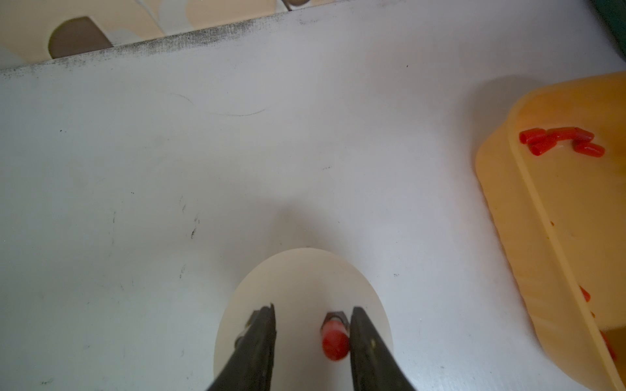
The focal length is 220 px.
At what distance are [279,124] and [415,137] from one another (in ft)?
0.533

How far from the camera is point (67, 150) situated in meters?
0.276

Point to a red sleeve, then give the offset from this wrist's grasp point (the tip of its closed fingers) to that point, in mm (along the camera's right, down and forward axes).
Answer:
[334, 342], offset (9, 7, -5)

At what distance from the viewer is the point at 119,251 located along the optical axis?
0.239 m

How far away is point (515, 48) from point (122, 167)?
1.678 feet

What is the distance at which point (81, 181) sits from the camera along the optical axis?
0.263 metres

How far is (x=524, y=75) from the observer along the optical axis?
268 mm

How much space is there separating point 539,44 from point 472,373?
370 millimetres

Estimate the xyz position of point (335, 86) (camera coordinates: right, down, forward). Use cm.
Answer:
(2.9, -12.9, 27.9)

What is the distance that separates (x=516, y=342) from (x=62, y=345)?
1.436ft

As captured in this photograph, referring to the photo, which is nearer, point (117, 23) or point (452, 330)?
point (452, 330)

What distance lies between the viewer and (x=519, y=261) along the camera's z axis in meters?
0.196

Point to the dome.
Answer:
(301, 274)

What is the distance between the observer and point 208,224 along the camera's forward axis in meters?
0.241

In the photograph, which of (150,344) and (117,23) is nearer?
(150,344)

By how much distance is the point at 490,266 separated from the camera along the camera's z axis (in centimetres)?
21.6

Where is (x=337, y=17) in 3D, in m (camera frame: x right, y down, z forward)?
(0.035, -0.236, 0.310)

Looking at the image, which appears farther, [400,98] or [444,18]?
[444,18]

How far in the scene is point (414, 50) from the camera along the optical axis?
0.287 meters
